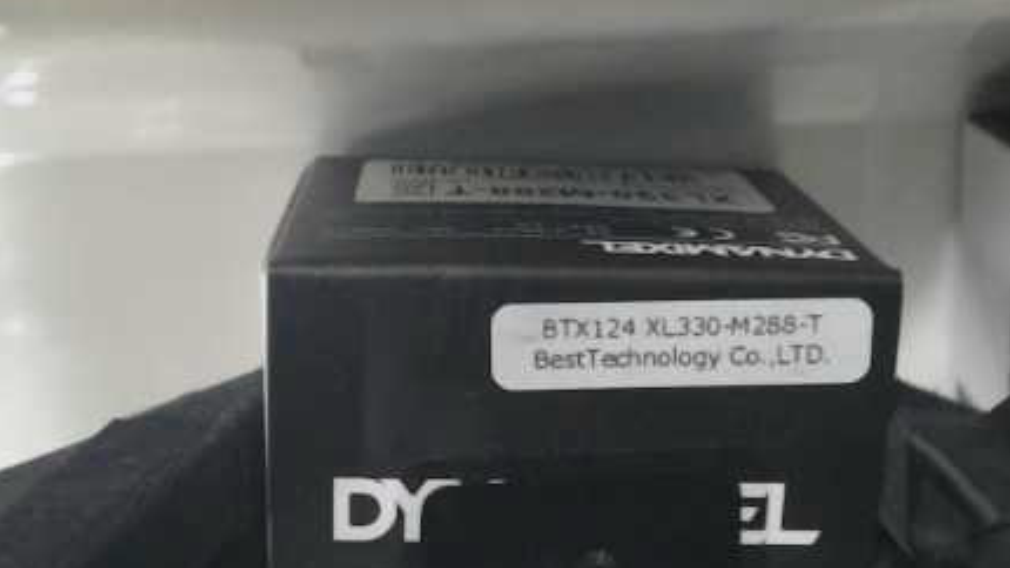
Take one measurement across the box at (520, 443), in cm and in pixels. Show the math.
Actual size ≈ 5.8 cm
Endpoints: (266, 443), (884, 443)
Apparent size = 884 − 266 = 618 px
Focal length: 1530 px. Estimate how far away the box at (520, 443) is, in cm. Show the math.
Distance from the camera = focal length × actual size / apparent size = 1530 × 5.8 / 618 = 14.4 cm
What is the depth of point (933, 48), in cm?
15.7
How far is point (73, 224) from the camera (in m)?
0.187
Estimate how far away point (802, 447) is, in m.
0.143
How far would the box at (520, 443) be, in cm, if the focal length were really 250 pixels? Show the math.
Distance from the camera = focal length × actual size / apparent size = 250 × 5.8 / 618 = 2.3 cm
